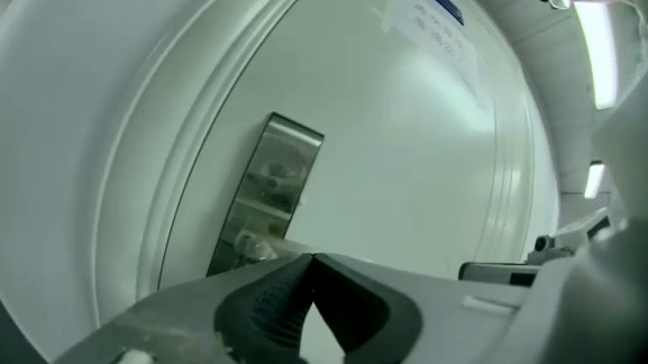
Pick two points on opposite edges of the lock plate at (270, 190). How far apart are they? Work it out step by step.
Actual size ≈ 6.9 cm
Edges: (237, 191), (294, 215)
Size in pixels = √((294 - 237)² + (215 - 191)²) = 62 px
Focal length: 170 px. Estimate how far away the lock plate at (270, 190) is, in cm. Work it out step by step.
Distance from the camera = focal length · actual size / size in pixels = 170 · 6.9 / 62 = 18.9 cm
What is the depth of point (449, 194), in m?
0.253
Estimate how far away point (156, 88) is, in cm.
14.5
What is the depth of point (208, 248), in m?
0.167
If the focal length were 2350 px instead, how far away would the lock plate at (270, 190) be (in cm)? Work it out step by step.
Distance from the camera = focal length · actual size / size in pixels = 2350 · 6.9 / 62 = 261.5 cm
